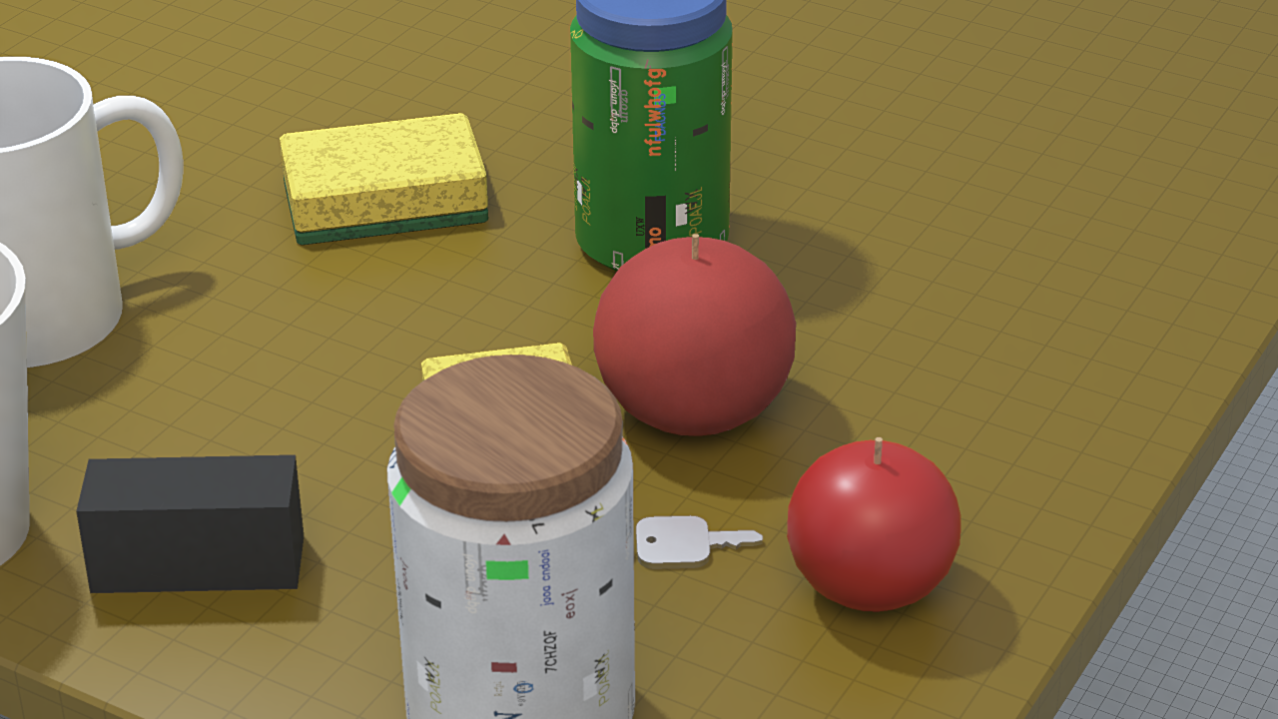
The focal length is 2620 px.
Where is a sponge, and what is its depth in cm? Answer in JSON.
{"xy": [383, 179], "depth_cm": 114.2}
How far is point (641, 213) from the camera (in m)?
1.100
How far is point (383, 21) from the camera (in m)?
1.314
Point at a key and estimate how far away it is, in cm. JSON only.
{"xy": [684, 541], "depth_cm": 97.6}
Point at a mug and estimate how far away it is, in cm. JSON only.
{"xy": [70, 202], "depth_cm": 104.5}
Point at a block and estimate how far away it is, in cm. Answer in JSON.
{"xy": [191, 523], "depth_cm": 94.1}
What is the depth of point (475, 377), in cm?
84.8
